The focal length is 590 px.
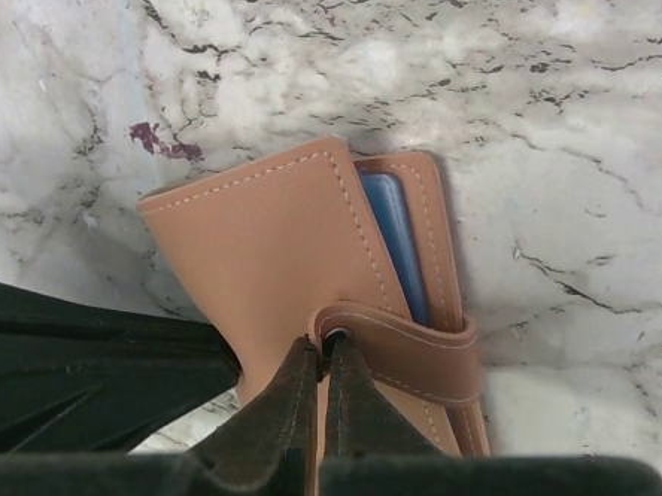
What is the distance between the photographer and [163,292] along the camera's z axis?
0.647 ft

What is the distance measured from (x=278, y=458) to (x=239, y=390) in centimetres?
10.8

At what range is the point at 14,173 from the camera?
0.677 feet

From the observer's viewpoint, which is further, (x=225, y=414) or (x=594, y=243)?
(x=225, y=414)

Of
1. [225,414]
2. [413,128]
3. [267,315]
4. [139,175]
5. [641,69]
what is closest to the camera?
[641,69]

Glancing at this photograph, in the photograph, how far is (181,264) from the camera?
16.0cm

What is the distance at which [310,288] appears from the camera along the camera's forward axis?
147mm

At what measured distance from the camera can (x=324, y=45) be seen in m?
0.132

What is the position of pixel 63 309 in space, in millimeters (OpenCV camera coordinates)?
(-70, 16, 156)

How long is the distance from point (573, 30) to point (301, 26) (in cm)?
5.8

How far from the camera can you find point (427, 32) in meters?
0.120

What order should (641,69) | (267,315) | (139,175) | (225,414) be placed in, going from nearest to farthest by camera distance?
(641,69)
(267,315)
(139,175)
(225,414)

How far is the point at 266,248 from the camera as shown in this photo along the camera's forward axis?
14.6cm

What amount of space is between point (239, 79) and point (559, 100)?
7.6cm

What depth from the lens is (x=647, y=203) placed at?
0.114 meters

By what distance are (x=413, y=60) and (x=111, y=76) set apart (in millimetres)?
89

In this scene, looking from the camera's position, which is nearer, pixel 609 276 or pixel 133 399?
pixel 609 276

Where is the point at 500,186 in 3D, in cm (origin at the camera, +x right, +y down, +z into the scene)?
(3.7, -1.3, 12.7)

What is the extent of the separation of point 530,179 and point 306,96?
55 millimetres

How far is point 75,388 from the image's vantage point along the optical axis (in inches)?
5.91

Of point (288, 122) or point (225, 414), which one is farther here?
point (225, 414)

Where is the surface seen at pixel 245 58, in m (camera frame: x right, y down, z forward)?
(-0.020, -0.045, 0.143)

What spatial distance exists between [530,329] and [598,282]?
2.1cm
